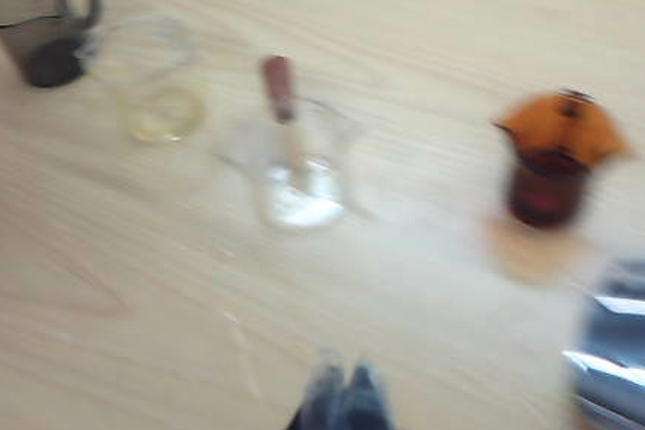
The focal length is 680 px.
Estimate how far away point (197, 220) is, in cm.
40.2
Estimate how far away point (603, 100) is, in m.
0.45
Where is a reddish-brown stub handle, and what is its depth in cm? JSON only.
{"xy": [275, 66], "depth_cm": 41.2}
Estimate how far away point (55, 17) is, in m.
0.44
